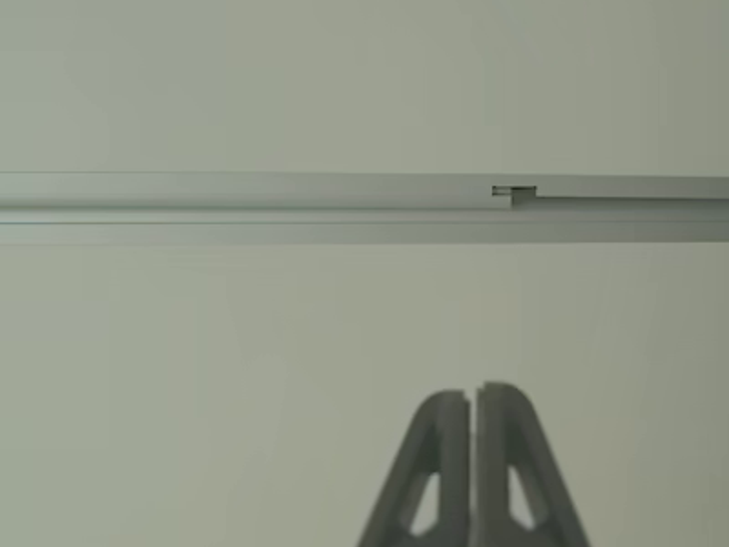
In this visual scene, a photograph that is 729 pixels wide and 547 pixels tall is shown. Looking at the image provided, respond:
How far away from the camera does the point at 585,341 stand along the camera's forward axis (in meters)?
0.754

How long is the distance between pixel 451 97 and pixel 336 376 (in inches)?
10.39

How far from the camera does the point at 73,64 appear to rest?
0.707m

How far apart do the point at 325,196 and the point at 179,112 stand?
0.126 meters

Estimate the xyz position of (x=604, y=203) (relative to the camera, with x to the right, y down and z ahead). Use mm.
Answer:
(190, -55, 701)

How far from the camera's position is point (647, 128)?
2.198 feet

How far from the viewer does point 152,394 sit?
0.818 m

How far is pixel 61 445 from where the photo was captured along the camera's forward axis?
847 millimetres

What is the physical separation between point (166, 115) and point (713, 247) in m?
0.444

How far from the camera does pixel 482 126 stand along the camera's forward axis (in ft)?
2.254

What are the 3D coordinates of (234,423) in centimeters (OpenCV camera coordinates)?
(-11.6, 13.7, 82.0)

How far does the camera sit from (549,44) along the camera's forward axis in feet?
2.151

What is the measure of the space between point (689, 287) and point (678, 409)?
0.384 feet

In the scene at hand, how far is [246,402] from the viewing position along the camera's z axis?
31.93 inches

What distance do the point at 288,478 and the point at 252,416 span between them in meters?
0.072

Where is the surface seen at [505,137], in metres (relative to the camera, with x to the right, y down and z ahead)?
(0.109, -0.103, 0.688)

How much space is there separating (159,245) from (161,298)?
1.85 inches

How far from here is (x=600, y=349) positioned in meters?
0.755
